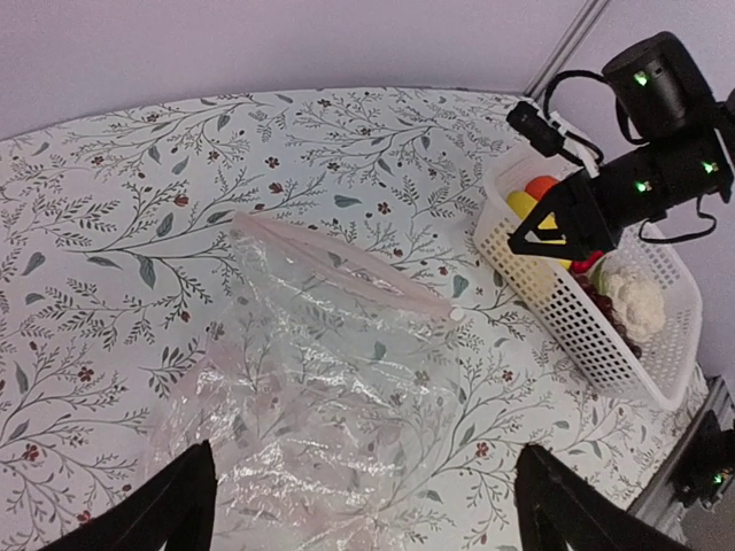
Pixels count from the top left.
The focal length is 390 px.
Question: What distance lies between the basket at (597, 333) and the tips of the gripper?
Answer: 36.0 cm

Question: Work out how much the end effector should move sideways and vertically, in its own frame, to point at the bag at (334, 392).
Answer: Left: 2.7 cm, down: 15.4 cm

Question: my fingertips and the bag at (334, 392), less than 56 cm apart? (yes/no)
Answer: Yes

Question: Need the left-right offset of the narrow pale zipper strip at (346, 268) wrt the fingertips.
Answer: Left: 2.0 cm

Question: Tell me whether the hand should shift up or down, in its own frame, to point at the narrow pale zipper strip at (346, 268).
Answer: Down

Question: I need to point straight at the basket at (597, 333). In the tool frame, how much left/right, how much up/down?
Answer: Right: 24.4 cm, down: 12.6 cm

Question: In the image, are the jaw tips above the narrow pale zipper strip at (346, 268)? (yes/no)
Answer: No

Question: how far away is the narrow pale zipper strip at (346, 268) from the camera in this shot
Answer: 40.0 cm

